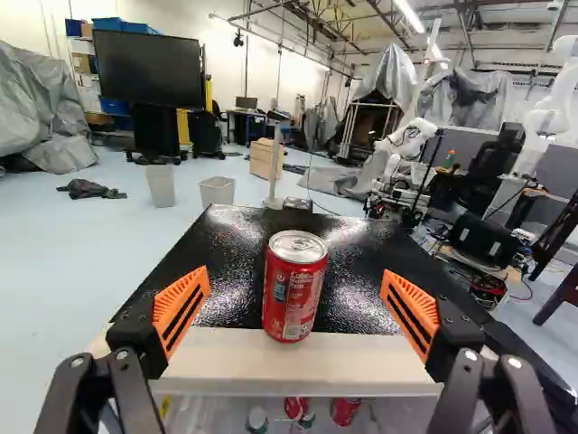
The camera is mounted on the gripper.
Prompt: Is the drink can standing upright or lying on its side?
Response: The can is standing upright.

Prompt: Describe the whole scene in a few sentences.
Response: A red drink can stands on a shiny black surface with a pale front edge, between two orange and black gripper fingers. Behind it is a large workshop-like room with a pale floor, a big dark screen on a stand, and two waste bins. Grey sheets cover some of the equipment, and white robot arms are on the right.

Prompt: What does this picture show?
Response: It shows a gripper with orange fingers facing a red soda can on a black surface in a large workshop or lab.

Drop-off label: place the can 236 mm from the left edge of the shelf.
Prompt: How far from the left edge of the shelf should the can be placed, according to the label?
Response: 236 mm

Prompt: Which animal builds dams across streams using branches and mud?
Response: The beaver

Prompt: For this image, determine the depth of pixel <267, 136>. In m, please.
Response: 6.88 m.

